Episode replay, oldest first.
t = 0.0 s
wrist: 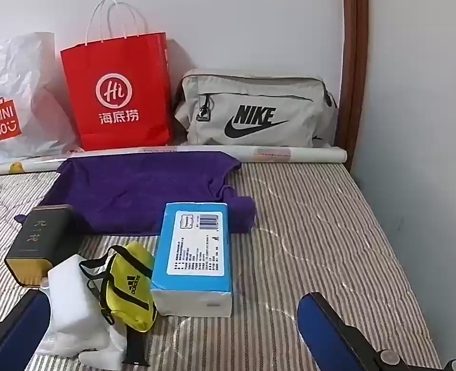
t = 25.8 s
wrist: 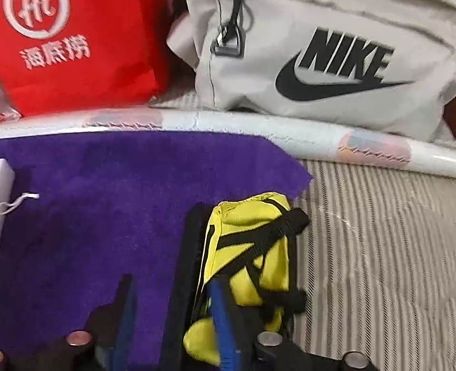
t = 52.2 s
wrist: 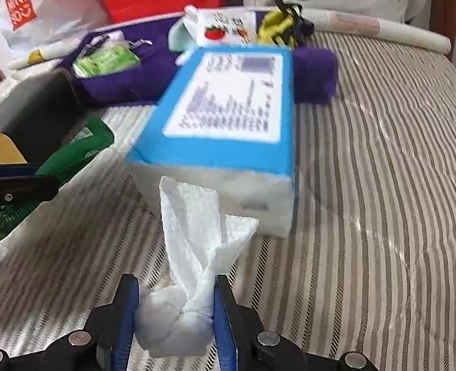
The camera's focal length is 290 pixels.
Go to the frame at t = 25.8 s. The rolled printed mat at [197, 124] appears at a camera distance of 0.257 metres.
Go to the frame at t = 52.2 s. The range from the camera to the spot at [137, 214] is 0.200 metres.
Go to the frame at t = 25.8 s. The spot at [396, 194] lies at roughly 0.260 metres from the camera.
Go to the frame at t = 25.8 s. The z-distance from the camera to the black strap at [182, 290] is 0.182 metres.
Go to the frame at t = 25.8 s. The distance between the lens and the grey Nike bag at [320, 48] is 0.237 metres.
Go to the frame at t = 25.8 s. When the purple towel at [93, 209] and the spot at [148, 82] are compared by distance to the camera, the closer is the purple towel at [93, 209].
